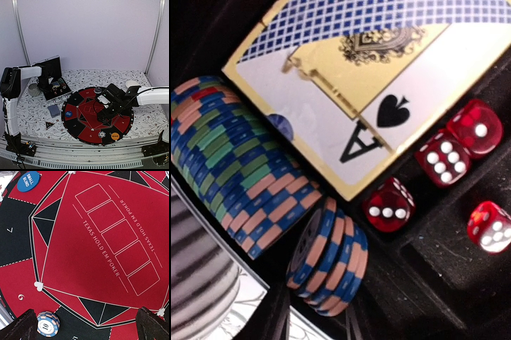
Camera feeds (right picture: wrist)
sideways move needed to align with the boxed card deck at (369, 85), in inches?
0.6 in to the right
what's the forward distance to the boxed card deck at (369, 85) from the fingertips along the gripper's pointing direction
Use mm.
10 mm
